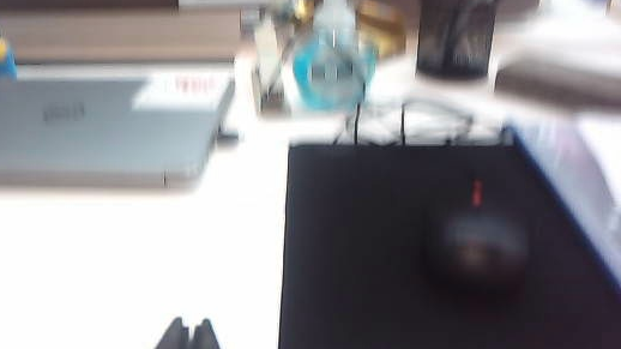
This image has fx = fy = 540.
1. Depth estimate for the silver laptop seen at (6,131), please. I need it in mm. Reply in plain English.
From the lens, the silver laptop seen at (6,131) is about 516mm away.
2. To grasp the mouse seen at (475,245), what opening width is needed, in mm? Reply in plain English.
From the image, the width of the mouse seen at (475,245) is estimated at 59mm.
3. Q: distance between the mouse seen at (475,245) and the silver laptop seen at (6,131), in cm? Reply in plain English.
In the real scene, the mouse seen at (475,245) and the silver laptop seen at (6,131) are separated by 41cm, point to point.
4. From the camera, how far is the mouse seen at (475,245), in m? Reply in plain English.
The camera is separated from the mouse seen at (475,245) by 0.32m.
